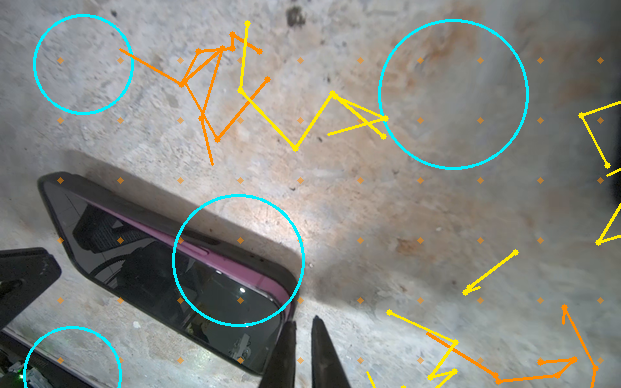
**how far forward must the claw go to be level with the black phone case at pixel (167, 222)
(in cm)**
Approx. 3.4 cm

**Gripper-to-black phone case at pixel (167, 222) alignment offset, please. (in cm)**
6.5 cm to the left, 3.3 cm up

